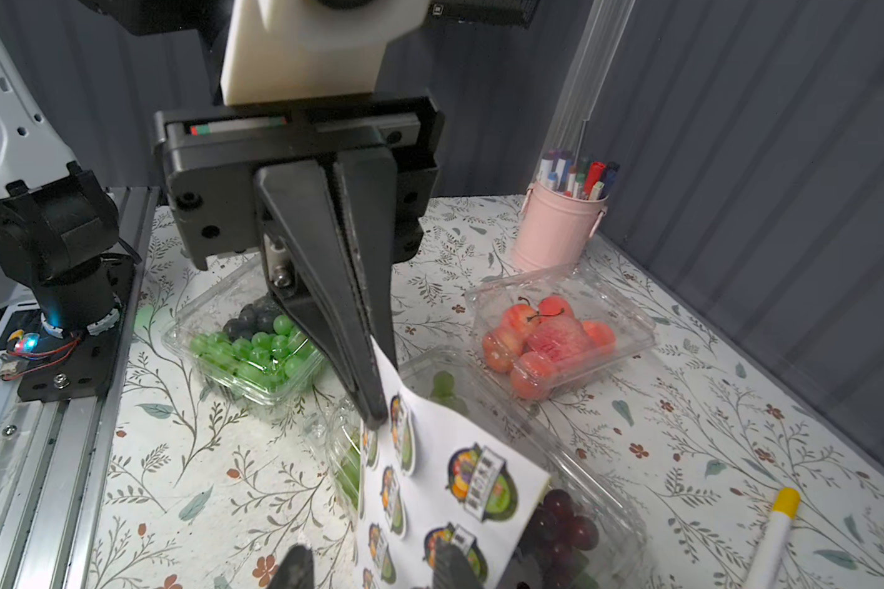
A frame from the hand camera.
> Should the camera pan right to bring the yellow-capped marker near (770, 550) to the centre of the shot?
Yes
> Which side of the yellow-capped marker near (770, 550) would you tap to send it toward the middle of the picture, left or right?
Right
